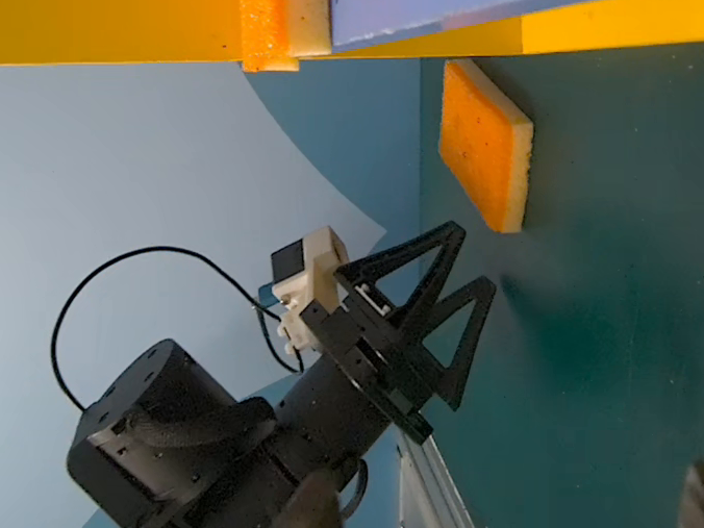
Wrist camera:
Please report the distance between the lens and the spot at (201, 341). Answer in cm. 75.1
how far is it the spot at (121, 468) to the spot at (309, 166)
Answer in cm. 36.4
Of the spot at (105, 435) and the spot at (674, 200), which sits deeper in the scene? spot at (105, 435)
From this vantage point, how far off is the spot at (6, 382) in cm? 72.9
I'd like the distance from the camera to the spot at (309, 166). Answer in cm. 70.8
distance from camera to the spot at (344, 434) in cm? 41.3
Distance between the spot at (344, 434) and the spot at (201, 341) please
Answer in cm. 36.5
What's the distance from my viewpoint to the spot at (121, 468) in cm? 40.0
